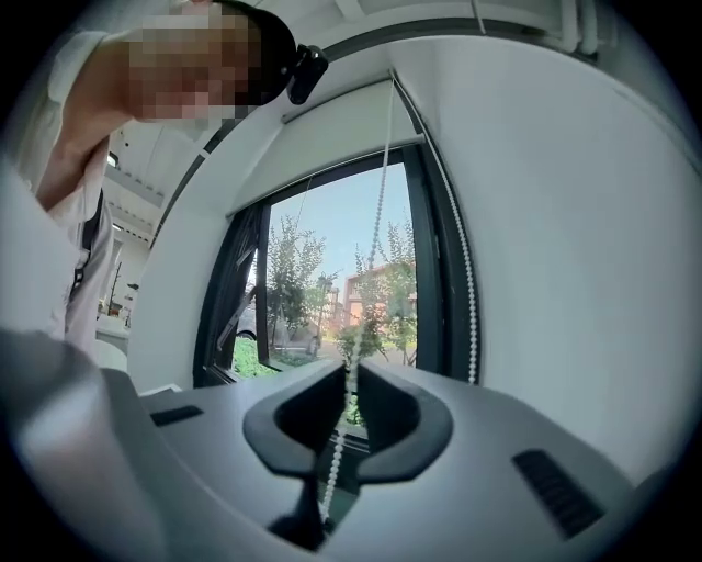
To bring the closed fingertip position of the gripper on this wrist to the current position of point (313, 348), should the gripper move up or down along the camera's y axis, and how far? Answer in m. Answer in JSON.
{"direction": "down", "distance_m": 0.203}

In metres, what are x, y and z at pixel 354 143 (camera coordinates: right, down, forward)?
(0.012, -0.399, 0.415)

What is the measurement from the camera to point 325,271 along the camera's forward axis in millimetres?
572

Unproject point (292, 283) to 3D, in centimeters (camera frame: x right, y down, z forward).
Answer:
(-23.0, 2.8, 62.6)

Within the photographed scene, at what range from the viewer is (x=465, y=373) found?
16.3 cm

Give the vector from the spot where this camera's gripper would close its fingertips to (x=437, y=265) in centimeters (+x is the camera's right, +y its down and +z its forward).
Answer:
(15.4, -7.3, 15.5)

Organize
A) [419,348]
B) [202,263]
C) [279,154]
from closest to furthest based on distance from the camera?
[419,348] → [202,263] → [279,154]

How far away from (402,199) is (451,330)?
43.8cm

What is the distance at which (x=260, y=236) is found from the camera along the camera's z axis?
2.345 ft

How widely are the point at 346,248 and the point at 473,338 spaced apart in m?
0.45

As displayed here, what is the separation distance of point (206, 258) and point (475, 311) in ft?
2.59

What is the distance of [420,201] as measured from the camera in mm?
312

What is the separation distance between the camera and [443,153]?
264mm

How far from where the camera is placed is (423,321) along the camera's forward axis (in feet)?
0.79

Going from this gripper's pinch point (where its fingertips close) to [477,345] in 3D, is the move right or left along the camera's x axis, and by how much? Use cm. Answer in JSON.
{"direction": "right", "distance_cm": 16.6}

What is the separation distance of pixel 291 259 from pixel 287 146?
0.52 metres

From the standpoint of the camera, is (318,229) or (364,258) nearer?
(364,258)

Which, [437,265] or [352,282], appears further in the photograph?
[352,282]

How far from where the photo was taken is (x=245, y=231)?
64.1cm

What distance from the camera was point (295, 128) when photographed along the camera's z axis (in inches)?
26.48

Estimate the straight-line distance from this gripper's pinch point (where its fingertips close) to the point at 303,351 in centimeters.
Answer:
53.9

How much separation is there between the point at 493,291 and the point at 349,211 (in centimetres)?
52.0

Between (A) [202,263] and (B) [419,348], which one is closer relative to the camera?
(B) [419,348]

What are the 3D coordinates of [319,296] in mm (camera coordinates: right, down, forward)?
(-109, 71, 570)

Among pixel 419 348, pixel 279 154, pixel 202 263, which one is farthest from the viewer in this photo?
pixel 279 154

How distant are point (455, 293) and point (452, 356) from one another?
3.31 inches

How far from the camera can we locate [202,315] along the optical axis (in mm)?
478
